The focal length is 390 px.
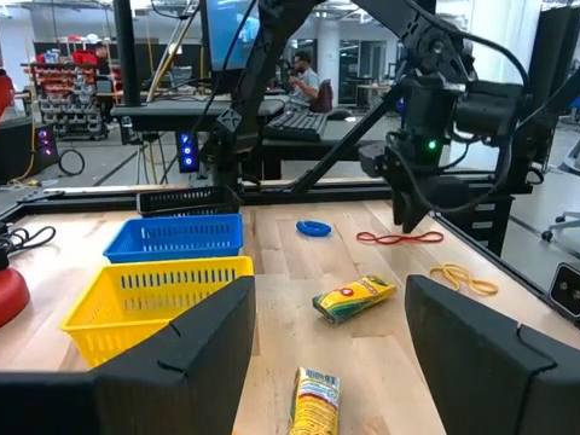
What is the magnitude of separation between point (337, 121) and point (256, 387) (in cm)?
117.6

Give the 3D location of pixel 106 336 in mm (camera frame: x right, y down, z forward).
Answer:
(-142, 92, 304)

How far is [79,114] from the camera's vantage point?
188.50 inches

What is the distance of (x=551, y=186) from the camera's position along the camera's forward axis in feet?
12.335

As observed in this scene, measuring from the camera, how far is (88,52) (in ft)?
14.839

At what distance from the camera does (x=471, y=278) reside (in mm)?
480

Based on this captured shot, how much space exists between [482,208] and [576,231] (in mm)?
2494

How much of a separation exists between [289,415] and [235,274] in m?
0.160

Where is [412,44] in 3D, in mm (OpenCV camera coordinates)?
(154, -217, 487)

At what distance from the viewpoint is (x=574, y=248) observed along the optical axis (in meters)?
2.452

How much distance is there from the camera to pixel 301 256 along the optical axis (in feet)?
1.785

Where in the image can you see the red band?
(400,237)

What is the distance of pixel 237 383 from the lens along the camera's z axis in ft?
0.277

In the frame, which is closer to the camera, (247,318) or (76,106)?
(247,318)

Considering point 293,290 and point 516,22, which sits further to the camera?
point 516,22

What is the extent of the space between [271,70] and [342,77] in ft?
11.688

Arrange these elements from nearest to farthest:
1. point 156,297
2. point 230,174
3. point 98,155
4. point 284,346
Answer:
point 284,346 < point 156,297 < point 230,174 < point 98,155

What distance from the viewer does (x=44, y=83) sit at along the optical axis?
4.616m
